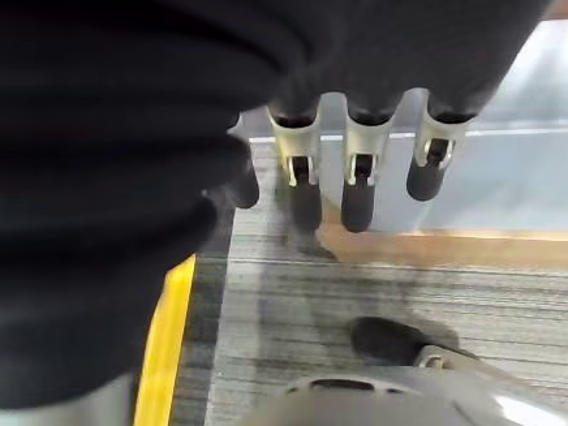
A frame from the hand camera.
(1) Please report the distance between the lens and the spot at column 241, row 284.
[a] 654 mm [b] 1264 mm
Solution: a
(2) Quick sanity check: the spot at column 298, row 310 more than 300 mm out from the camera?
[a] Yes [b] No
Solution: a
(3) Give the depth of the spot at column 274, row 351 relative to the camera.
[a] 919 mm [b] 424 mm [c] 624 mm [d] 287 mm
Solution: c
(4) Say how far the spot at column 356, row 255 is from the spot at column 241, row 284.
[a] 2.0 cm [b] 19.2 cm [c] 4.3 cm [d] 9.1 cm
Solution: b
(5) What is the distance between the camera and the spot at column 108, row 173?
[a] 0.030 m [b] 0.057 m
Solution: b
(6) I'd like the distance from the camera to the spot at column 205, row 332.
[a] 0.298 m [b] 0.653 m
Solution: b
